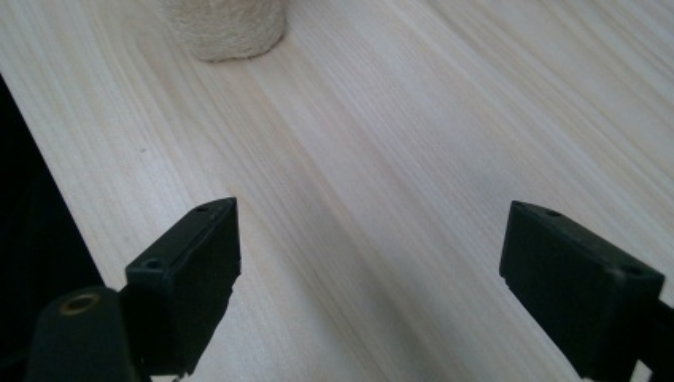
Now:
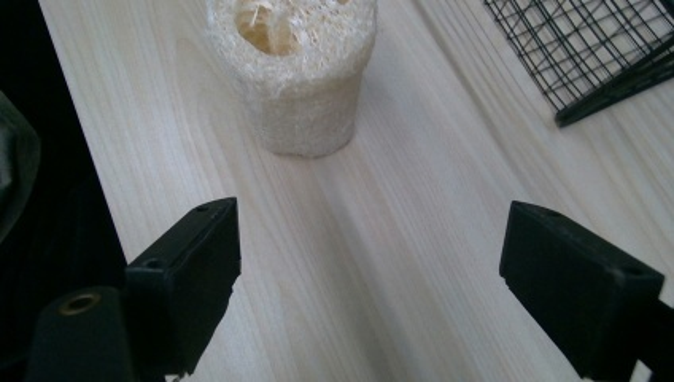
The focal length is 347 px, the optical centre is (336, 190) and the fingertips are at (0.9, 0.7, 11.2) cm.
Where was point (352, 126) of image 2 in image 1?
[281, 14]
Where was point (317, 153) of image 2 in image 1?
[249, 51]
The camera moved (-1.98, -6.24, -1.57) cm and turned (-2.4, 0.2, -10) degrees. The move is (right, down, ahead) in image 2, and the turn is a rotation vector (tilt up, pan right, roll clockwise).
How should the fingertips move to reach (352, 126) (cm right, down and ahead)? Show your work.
In image 1: (281, 14)
Lens distortion: small
Corrected for the turn = (281, 14) rotated by (2.4, -0.2, 10) degrees = (312, -12)
Parallax in y = -12 − 126 = -138 px
Pixels from centre = -12 − 190 = -202 px
Depth = (focal length × move down − pixels from centre × move ahead) ÷ parallax = (347 × (-6.24) − (-202) × (-1.57)) ÷ (-138) = (-2165.28 − 317.14) ÷ (-138) = -2482.42 ÷ (-138) = 18.0 cm
Right of the camera = (x − centre x) × depth ÷ focal length = (352 − 336) × 18.0 ÷ 347 = 0.8 cm
Down from the camera = (y − centre y) × depth ÷ focal length = (126 − 190) × 18.0 ÷ 347 = -3.3 cm
Offset = (right, down, depth) − fingertips = (0.8, -3.3, 18.0) − (0.9, 0.7, 11.2) = (-0.1, -4.0, 6.8) cm
Would the fingertips close on that exact spot? no
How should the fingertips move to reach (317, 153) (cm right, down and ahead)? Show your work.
In image 1: (249, 51)
Lens distortion: small
Corrected for the turn = (249, 51) rotated by (2.4, -0.2, 10) degrees = (273, 20)
Parallax in y = 20 − 153 = -133 px
Pixels from centre = 20 − 190 = -170 px
Depth = (focal length × move down − pixels from centre × move ahead) ÷ parallax = (347 × (-6.24) − (-170) × (-1.57)) ÷ (-133) = (-2165.28 − 266.9) ÷ (-133) = -2432.18 ÷ (-133) = 18.3 cm
Right of the camera = (x − centre x) × depth ÷ focal length = (317 − 336) × 18.3 ÷ 347 = -1.0 cm
Down from the camera = (y − centre y) × depth ÷ focal length = (153 − 190) × 18.3 ÷ 347 = -2.0 cm
Offset = (right, down, depth) − fingertips = (-1.0, -2.0, 18.3) − (0.9, 0.7, 11.2) = (-1.9, -2.7, 7.1) cm
Would the fingertips close on that exact spot? no
